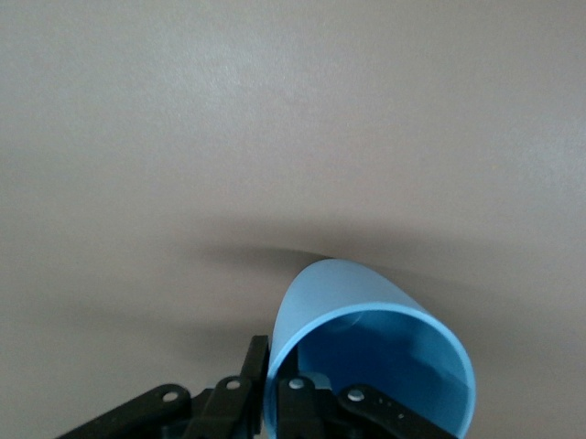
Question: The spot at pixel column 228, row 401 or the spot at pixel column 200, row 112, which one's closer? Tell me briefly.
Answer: The spot at pixel column 228, row 401 sits closer.

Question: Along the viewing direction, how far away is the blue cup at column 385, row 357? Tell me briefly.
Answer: Looks like 0.201 metres.

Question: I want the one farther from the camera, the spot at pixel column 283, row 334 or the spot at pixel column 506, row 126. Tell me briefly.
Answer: The more distant is the spot at pixel column 506, row 126.

